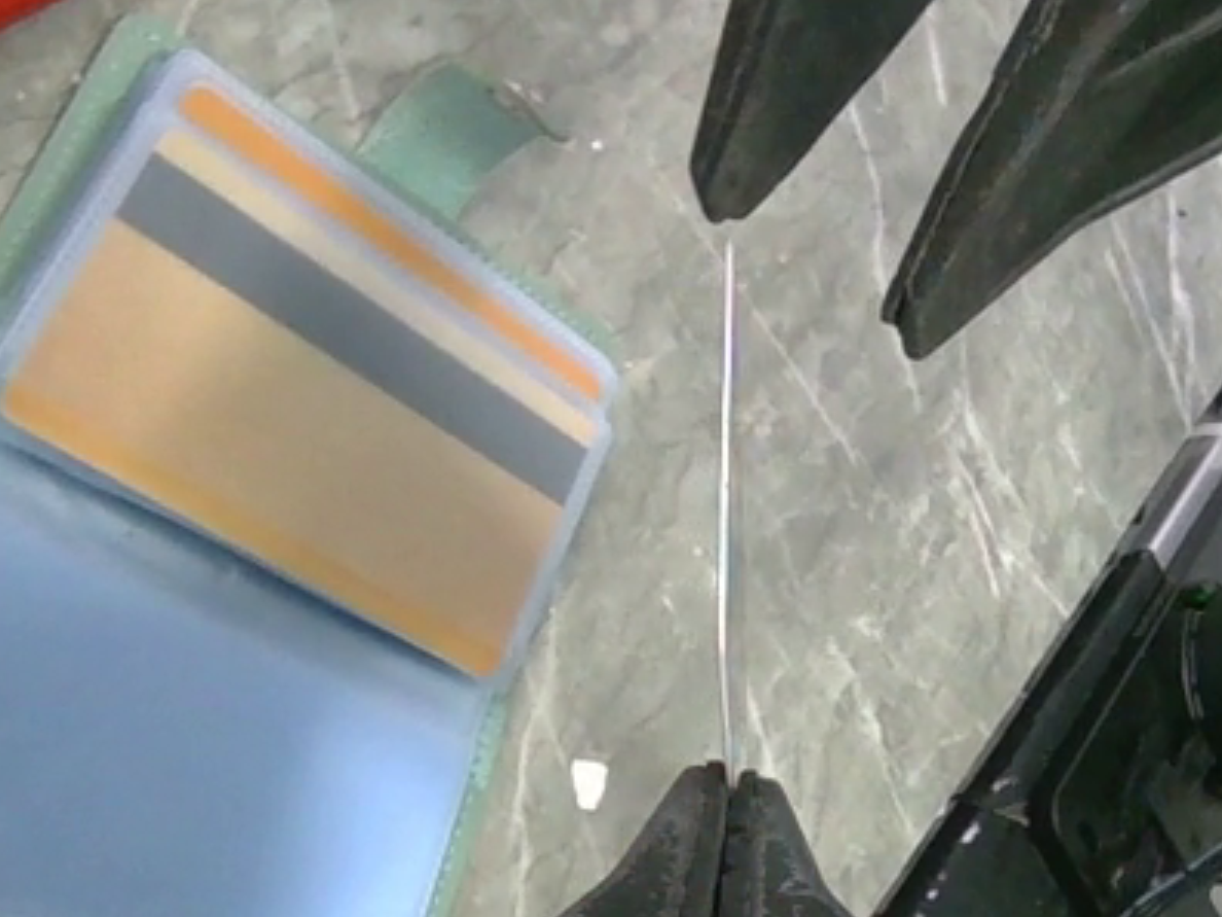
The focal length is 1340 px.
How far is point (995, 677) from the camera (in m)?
0.357
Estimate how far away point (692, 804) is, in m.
0.129
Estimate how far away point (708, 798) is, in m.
0.133
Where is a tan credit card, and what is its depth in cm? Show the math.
Pixel: (310, 384)
Edges: (90, 244), (565, 514)
Apparent size = sqrt((565 - 90)^2 + (514 - 244)^2) = 546 px
Real size: about 8.6 cm
Depth = focal length * real size / apparent size = 1340 * 8.6 / 546 = 21.1 cm
